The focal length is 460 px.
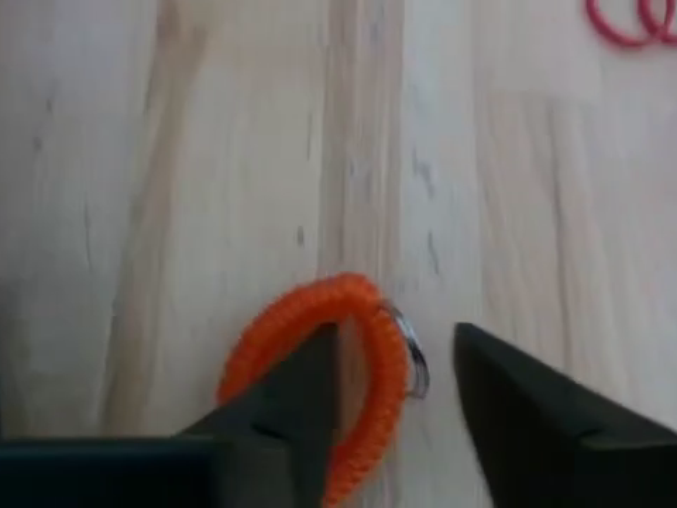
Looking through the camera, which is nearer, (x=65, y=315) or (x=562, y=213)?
(x=65, y=315)

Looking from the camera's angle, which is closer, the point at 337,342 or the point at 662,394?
the point at 337,342

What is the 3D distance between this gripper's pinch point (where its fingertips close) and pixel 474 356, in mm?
24

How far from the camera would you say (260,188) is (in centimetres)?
12.0

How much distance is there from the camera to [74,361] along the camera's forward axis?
0.103 meters

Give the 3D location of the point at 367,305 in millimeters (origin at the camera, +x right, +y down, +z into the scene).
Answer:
(7, 12, 105)

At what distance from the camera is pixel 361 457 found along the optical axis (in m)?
0.099

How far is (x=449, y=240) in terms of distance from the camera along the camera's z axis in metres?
0.126

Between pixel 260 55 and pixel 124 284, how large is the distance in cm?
7.2

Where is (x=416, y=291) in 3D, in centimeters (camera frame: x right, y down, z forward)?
(2.1, 1.0, 12.1)

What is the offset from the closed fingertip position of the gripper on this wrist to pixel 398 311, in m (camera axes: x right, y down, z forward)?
(0.002, -0.005, 0.010)

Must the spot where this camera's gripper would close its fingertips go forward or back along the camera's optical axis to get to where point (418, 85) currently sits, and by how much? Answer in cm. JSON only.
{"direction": "forward", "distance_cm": 2.7}

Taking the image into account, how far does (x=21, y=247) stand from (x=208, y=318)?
0.045 m

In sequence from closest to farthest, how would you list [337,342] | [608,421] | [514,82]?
[608,421] < [337,342] < [514,82]

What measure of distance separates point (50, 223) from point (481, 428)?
106mm

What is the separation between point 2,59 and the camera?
0.116 meters

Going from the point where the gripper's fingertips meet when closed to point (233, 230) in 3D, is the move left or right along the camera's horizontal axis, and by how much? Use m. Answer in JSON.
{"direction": "left", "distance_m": 0.040}

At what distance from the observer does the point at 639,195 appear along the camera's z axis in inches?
5.58

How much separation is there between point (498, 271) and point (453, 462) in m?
0.052

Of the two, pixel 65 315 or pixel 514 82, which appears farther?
pixel 514 82

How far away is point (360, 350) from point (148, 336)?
0.050 metres

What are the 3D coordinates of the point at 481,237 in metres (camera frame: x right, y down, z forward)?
(0.041, -0.005, 0.128)

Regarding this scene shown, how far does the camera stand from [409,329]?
0.118 meters

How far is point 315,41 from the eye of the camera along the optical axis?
0.437ft

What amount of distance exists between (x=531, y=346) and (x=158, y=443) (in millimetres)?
111

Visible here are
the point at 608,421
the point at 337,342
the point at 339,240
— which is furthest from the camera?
the point at 339,240

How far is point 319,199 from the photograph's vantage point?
122 mm
